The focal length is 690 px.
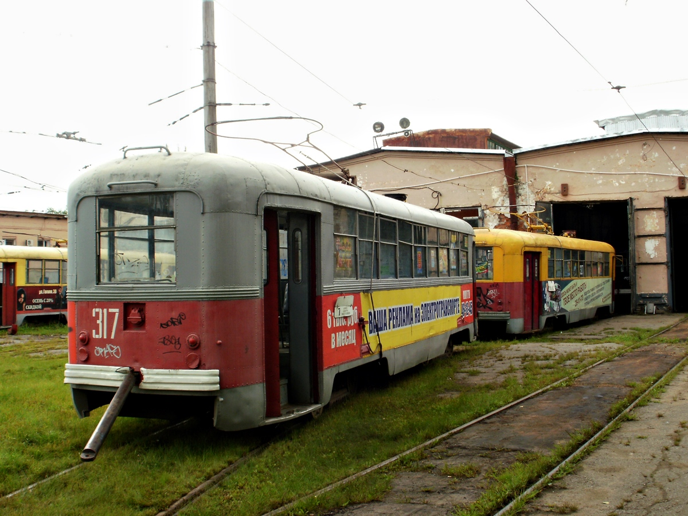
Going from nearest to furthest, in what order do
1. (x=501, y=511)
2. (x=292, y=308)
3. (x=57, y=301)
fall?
(x=501, y=511), (x=292, y=308), (x=57, y=301)

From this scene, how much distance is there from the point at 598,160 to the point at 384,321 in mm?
19944

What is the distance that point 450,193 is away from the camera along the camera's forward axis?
28.4 m

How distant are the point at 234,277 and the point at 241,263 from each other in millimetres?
157

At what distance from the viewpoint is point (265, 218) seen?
6918mm

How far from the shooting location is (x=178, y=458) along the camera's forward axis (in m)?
6.19

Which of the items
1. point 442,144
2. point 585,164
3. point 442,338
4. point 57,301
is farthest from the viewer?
point 442,144

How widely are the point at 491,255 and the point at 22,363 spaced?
417 inches

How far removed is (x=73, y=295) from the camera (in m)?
6.71

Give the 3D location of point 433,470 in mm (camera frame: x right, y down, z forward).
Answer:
(765, 1816, 5867)

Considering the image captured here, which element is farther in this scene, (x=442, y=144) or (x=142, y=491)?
(x=442, y=144)

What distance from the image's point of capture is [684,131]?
983 inches

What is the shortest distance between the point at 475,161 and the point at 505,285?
12258 mm

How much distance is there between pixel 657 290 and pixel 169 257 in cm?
2363

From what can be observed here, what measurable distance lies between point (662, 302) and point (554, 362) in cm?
1582

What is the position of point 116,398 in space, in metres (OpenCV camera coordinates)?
(-1.99, 1.23, 6.03)

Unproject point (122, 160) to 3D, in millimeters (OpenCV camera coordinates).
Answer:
(-2164, -954, 6719)

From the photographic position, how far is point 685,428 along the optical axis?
7113 millimetres

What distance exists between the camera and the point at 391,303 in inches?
370

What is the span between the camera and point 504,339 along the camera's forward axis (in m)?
17.3

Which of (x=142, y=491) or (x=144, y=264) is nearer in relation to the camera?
(x=142, y=491)

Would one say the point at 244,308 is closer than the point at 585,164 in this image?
Yes

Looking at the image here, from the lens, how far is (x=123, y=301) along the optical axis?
6.44 meters
